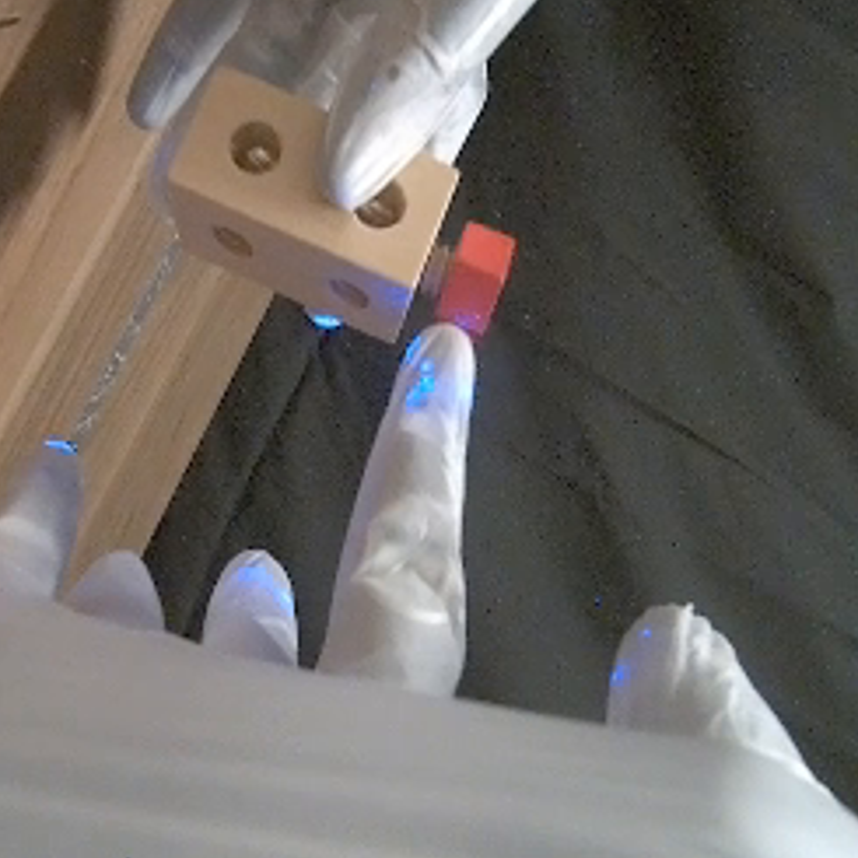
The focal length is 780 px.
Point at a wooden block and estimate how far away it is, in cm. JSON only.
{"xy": [337, 257], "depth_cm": 17.4}
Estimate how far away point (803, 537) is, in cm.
68.9
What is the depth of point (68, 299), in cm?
32.7
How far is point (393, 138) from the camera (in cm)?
16.3
